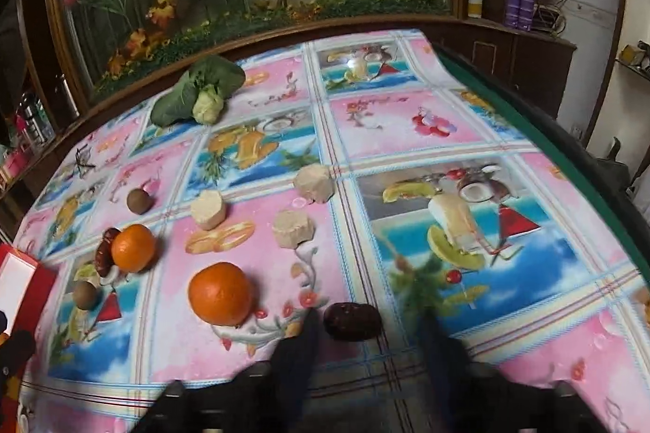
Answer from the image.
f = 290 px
- If we keep only the pixel columns to the right of the dark red date's center, is the orange at <221, 294>'s center kept?
- No.
- Turning the picture a quarter turn clockwise, is the orange at <221, 294> then below or above the dark red date?
- Above.
